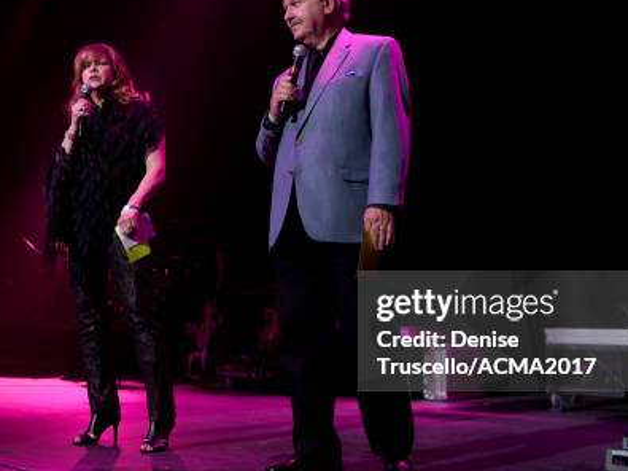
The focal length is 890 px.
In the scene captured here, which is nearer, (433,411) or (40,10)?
(433,411)

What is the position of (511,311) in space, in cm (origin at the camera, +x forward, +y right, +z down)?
(696, 152, 58)

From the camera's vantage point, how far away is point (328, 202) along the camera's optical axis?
2643mm

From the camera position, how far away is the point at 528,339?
22.2ft

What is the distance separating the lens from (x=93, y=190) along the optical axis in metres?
3.34

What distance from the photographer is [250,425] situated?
4.14m

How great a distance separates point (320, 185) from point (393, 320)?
4.03 metres

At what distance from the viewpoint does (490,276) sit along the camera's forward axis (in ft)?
23.4

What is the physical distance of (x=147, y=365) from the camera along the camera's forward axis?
3.27 m

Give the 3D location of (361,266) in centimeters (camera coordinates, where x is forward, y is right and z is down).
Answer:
(255, 13, 9)

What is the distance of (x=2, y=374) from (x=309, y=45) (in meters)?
5.27

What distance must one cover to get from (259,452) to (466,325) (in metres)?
4.08

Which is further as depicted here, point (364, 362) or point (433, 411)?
point (433, 411)

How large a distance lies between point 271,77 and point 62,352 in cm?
335

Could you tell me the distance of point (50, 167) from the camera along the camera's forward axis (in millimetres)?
3424

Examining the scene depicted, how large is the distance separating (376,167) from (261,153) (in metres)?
0.57

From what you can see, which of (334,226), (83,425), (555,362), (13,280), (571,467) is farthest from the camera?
(13,280)

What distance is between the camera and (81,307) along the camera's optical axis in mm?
3395

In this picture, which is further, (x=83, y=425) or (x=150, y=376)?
(x=83, y=425)

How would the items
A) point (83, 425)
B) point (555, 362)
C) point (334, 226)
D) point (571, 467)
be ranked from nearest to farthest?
point (334, 226), point (571, 467), point (83, 425), point (555, 362)

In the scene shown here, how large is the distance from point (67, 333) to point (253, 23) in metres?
3.46

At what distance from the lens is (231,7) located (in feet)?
28.5

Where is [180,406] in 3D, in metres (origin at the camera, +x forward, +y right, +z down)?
(5.02, -0.76, 0.97)
